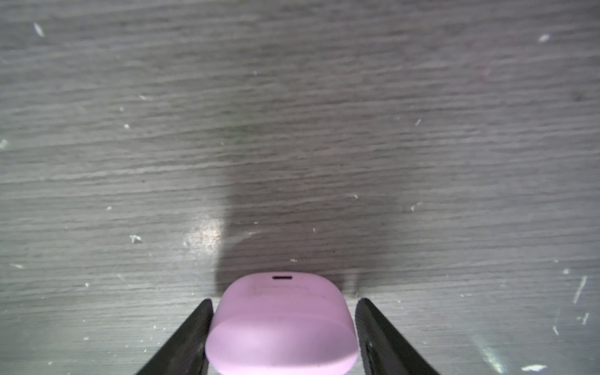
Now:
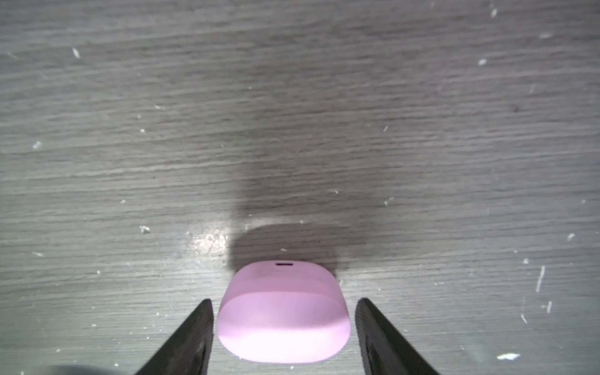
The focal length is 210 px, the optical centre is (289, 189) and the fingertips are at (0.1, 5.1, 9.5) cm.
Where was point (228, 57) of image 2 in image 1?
[228, 34]
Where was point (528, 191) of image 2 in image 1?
[579, 195]
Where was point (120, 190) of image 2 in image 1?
[105, 196]
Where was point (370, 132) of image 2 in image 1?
[399, 127]
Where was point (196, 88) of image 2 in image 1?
[189, 73]
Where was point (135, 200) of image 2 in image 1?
[122, 207]
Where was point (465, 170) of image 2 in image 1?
[509, 170]
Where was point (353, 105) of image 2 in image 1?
[380, 93]
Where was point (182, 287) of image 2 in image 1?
[181, 300]
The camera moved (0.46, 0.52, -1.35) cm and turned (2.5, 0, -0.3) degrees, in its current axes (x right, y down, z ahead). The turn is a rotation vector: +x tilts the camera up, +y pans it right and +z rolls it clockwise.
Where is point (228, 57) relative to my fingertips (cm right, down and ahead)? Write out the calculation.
In image 1: (228, 34)
Lens distortion: small
Without the rotation = (228, 34) rotated by (-2.5, 0, 0.3) degrees = (231, 47)
Parallax in y = 47 - 57 = -10 px
Pixels from centre = 47 - 189 = -142 px
Depth = (focal length × move down - pixels from centre × move ahead) / parallax = (210 × 0.52 - (-142) × (-1.35)) / (-10) = (109.2 - 191.7) / (-10) = -82.5 / (-10) = 8.2 cm
Right of the camera ≈ -2.4 cm
Down from the camera ≈ -4.8 cm
From the fingertips = (right, down, depth) - fingertips = (-2.4, -4.8, 8.2) - (0.1, 5.1, 9.5) = (-2.5, -9.9, -1.3) cm
Between the fingers? no
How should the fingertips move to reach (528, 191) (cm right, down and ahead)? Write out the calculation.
In image 1: (579, 195)
Lens distortion: small
Without the rotation = (579, 195) rotated by (-2.5, 0, 0.3) degrees = (580, 206)
Parallax in x = 580 - 528 = 52 px
Pixels from centre = 580 - 289 = 291 px
Depth = (focal length × move right - pixels from centre × move ahead) / parallax = (210 × 0.46 - 291 × (-1.35)) / 52 = (96.6 - (-392.85)) / 52 = 489.45 / 52 = 9.4 cm
Right of the camera = (x - centre x) × depth / focal length = (528 - 289) × 9.4 / 210 = 10.7 cm
Down from the camera = (y - centre y) × depth / focal length = (191 - 189) × 9.4 / 210 = 0.1 cm
From the fingertips = (right, down, depth) - fingertips = (10.7, 0.1, 9.4) - (0.1, 5.1, 9.5) = (10.6, -5.0, -0.1) cm
Between the fingers? no
